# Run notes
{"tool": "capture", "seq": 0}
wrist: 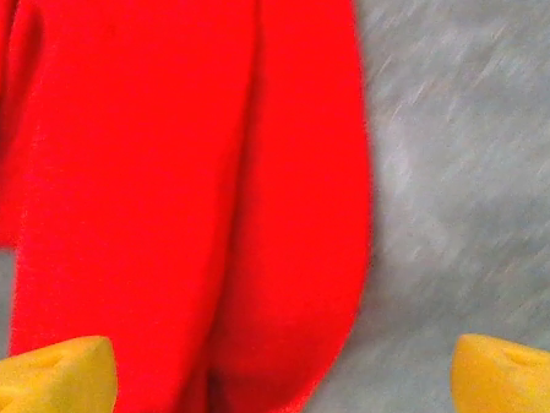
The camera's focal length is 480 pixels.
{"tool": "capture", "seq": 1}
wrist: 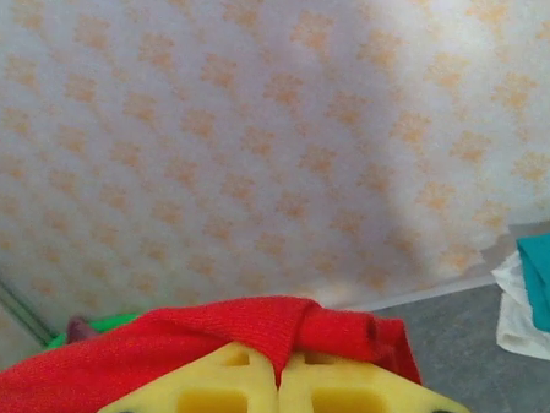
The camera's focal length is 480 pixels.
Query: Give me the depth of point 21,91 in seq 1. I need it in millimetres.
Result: 732mm
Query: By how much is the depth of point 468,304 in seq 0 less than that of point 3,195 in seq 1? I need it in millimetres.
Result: 686mm
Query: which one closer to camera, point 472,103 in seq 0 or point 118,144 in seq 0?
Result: point 472,103 in seq 0
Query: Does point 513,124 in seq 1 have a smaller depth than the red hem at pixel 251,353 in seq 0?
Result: no
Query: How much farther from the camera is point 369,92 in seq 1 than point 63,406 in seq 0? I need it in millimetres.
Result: 575mm
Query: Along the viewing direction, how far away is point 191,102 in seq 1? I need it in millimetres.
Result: 700mm
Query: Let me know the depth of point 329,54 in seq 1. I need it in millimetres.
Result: 629mm
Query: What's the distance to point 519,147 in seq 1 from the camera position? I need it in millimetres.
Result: 664mm
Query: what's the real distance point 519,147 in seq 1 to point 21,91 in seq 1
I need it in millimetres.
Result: 746mm
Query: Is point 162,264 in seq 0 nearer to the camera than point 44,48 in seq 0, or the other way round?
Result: point 162,264 in seq 0
